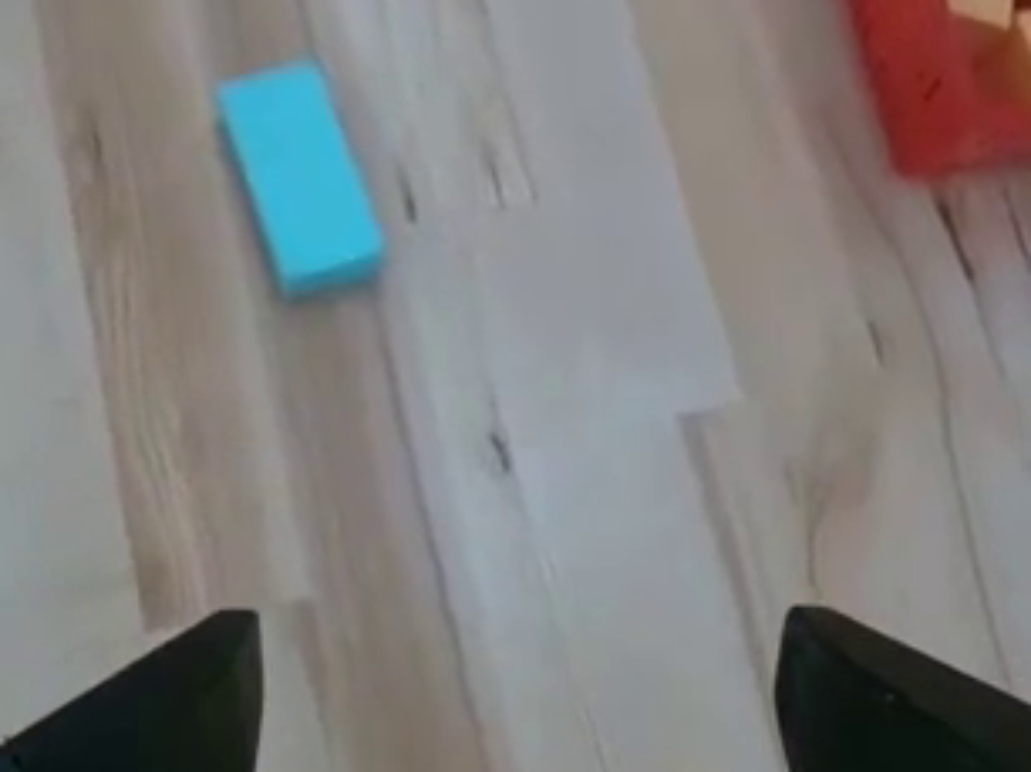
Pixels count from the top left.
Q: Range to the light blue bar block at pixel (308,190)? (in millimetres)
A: 297 millimetres.
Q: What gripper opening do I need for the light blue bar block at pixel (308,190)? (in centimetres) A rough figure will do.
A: 3 centimetres.
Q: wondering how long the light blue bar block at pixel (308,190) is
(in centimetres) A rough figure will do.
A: 6 centimetres.
